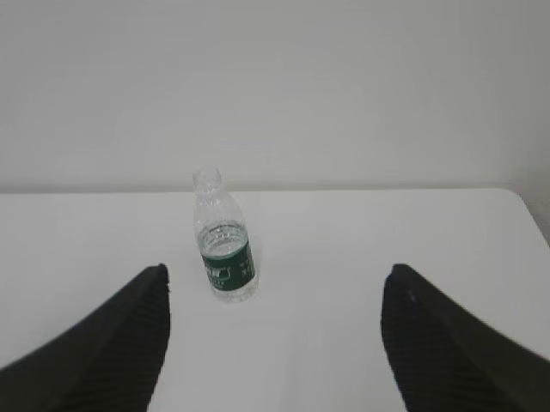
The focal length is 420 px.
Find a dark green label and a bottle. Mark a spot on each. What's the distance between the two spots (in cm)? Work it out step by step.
Dark green label: pixel (232, 272), depth ≈ 49.2 cm
Bottle: pixel (220, 229), depth ≈ 46.8 cm
Difference across the image ≈ 5.4 cm
Depth difference = 49.2 − 46.8 = 2.4 cm
Straight-line distance = √(difference across the image² + depth difference²) = √(5.4² + 2.4²) = 5.9 cm
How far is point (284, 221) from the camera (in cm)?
64.0
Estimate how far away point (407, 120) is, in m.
0.614
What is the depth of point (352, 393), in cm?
42.2
